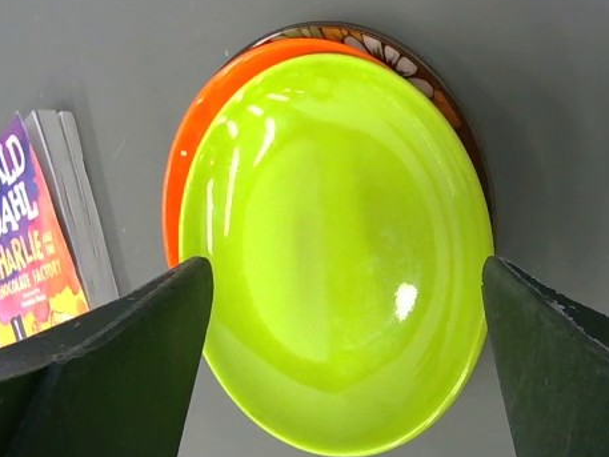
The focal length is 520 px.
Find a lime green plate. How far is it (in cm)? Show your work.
Pixel: (335, 209)
Edge pixels: (293, 58), (384, 449)
Size in pixels = √((384 - 293)² + (449 - 58)²) = 401 px
Real size ≈ 14.6 cm
Distance = focal length × real size / size in pixels = 520 × 14.6 / 401 = 18.9 cm
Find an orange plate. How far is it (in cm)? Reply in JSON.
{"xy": [255, 60], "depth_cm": 21.3}
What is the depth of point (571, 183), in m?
0.182
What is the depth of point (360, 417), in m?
0.190
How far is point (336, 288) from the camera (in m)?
0.209
